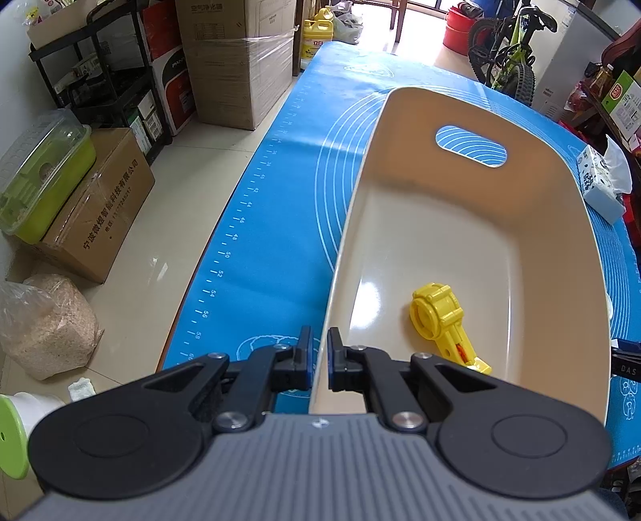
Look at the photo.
The spot at 221,101 sits 88.6 cm from the camera.
Comparing the yellow plastic toy @ 441,321 with the spot at 274,130, the nearer to the camera is the yellow plastic toy @ 441,321.
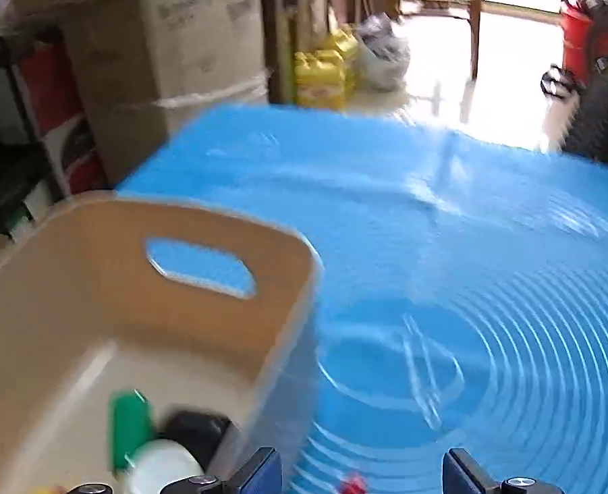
The bin @ 34,302 sits 30.2 cm from the camera.
Comparing the spot at 197,1 with the spot at 92,152, the nearer to the camera is the spot at 197,1.
